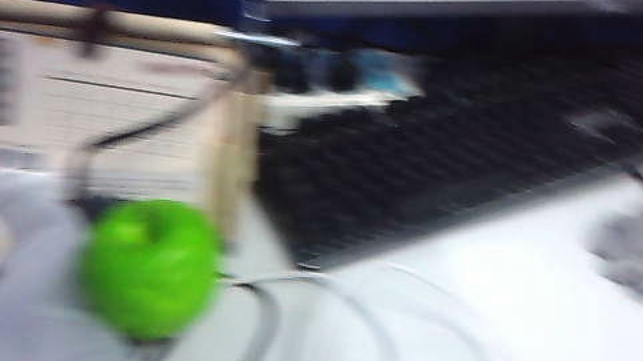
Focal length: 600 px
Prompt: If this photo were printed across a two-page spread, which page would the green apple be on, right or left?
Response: Left

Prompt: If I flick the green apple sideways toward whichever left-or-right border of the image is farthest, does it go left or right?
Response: Right

